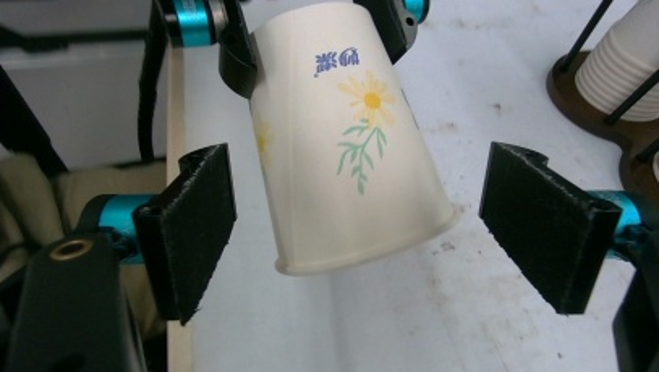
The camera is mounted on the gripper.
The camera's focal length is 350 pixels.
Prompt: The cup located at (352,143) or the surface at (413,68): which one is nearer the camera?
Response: cup located at (352,143)

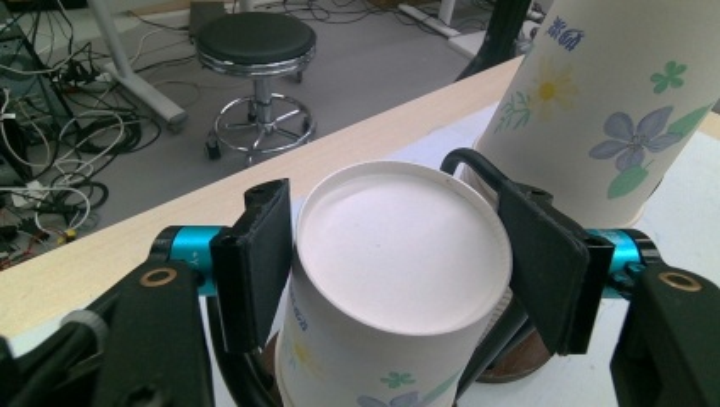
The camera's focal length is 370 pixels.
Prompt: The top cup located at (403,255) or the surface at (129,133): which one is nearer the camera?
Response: top cup located at (403,255)

